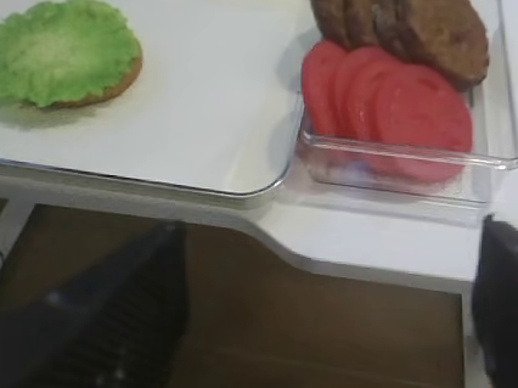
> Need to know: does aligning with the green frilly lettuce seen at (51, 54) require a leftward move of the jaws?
Yes.
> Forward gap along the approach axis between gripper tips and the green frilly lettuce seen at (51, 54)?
Approximately 32.9 centimetres.
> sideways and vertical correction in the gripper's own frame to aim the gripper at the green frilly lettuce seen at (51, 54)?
20.5 centimetres left, 3.3 centimetres down.
